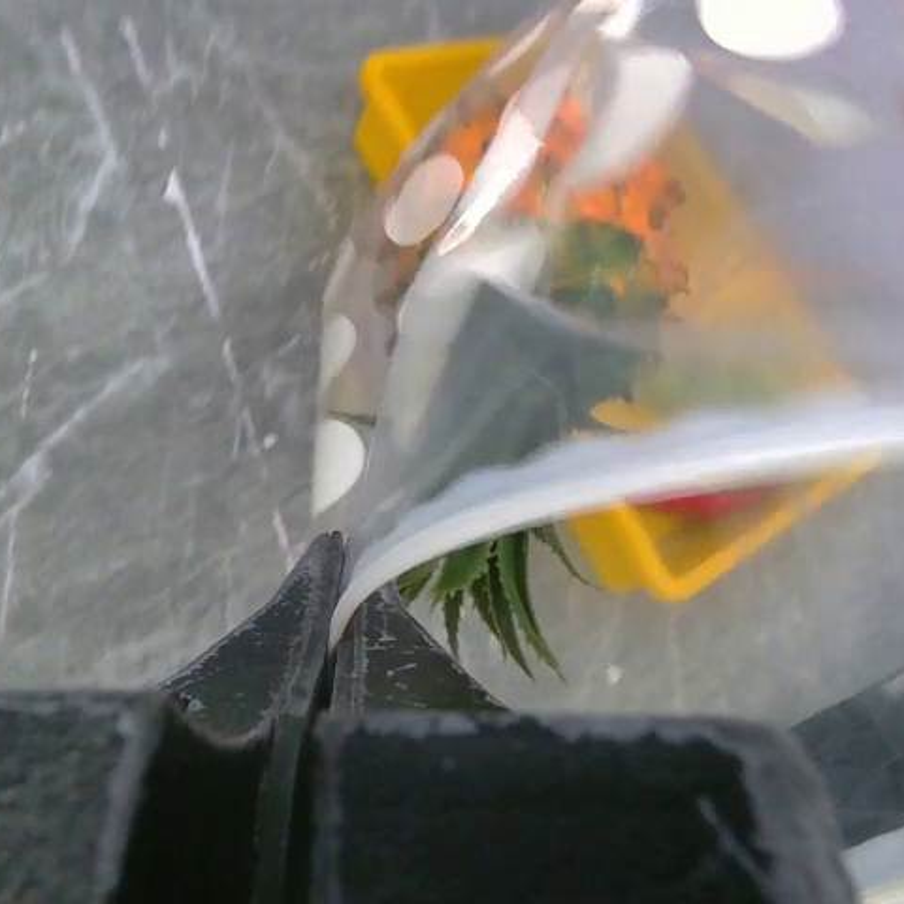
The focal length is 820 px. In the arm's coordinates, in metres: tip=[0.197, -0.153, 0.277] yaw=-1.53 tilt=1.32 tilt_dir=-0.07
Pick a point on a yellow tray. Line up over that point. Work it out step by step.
Yellow tray: pixel (658, 554)
Spot straight below the gripper: (135, 704)
Offset right in the image ≈ 0.262 m
Offset up in the image ≈ 0.087 m
Image right, in the arm's axes = (cos(yaw), sin(yaw)) = (cos(-1.53), sin(-1.53)) = (0.041, -0.999)
Image up, in the arm's axes = (-sin(yaw), cos(yaw)) = (0.999, 0.041)
Move = offset right · image right + offset up · image up = 0.262 · (0.041, -0.999) + 0.087 · (0.999, 0.041) = (0.098, -0.258) m
Goal = tip + move = (0.197, -0.153) + (0.098, -0.258) = (0.295, -0.411) m
Distance to move = √(0.098² + (-0.258)²) = 0.276 m
Lined up before moving (within 0.02 m)? 0.276 ≥ 0.02, so no
